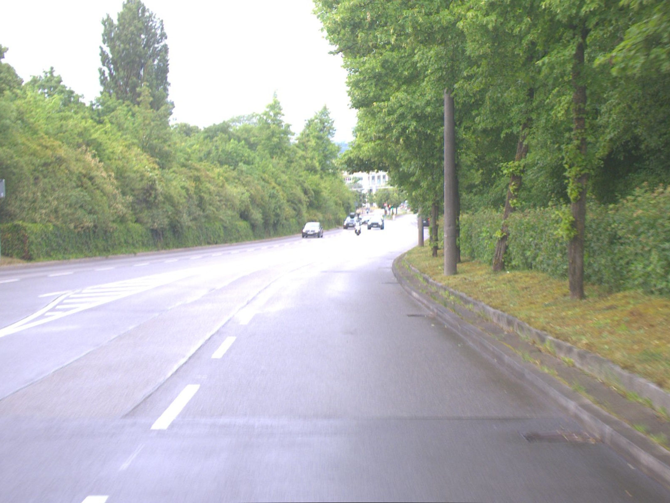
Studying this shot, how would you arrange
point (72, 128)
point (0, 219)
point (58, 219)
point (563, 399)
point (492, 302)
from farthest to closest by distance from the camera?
point (72, 128) → point (58, 219) → point (0, 219) → point (492, 302) → point (563, 399)

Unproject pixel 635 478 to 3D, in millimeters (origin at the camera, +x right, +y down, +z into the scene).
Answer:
(1883, 1409, 8966)

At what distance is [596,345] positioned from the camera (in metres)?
14.6

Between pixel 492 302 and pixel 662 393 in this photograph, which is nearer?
pixel 662 393

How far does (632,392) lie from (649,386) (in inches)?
11.8

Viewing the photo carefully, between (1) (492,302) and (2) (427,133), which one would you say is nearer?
(1) (492,302)

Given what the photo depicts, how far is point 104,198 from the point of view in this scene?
66914mm

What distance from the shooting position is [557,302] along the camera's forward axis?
21219mm

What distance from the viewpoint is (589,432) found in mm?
11028

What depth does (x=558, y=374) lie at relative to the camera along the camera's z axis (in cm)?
1381

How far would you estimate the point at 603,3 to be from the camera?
17.2 meters

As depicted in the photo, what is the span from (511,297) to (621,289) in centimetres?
345

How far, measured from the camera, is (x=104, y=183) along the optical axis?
65.7 metres

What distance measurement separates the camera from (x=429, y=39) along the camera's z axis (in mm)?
19529

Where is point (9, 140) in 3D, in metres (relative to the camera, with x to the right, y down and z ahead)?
(-13.02, -4.43, 57.59)

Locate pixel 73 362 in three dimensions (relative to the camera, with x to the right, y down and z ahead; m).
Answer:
(-3.08, 1.30, 16.99)

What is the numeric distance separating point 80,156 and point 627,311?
50688 mm

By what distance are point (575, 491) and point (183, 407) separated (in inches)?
199

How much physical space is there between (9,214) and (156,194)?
21291 mm

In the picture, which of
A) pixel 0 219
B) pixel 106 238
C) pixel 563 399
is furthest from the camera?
pixel 106 238

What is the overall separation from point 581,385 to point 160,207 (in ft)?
221

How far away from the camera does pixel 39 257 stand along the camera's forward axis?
55.8m

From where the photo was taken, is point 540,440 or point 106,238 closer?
point 540,440
